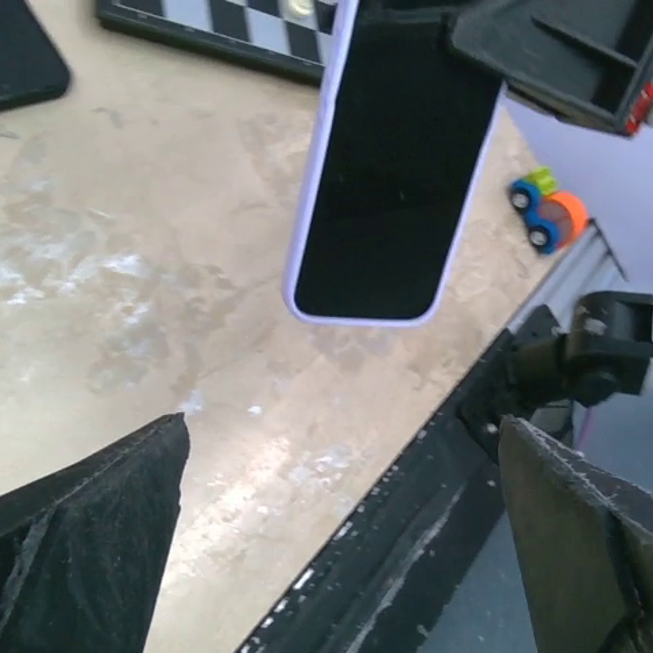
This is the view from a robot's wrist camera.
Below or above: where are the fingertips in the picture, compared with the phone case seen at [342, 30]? below
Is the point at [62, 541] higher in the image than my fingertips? no
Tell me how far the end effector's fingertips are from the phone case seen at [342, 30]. 13.7 cm
